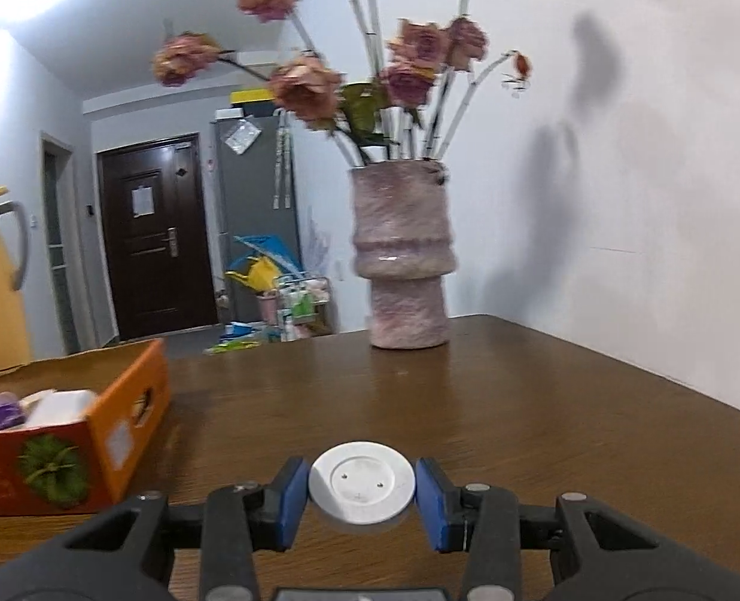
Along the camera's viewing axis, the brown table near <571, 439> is 0.304 m out.
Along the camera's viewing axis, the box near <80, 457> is 0.232 m out.
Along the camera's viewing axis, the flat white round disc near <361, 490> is 0.122 m out.
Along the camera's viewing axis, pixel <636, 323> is 0.447 m out.
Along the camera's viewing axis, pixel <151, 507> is 0.076 m out.
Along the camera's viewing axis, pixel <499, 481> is 0.262 m out.
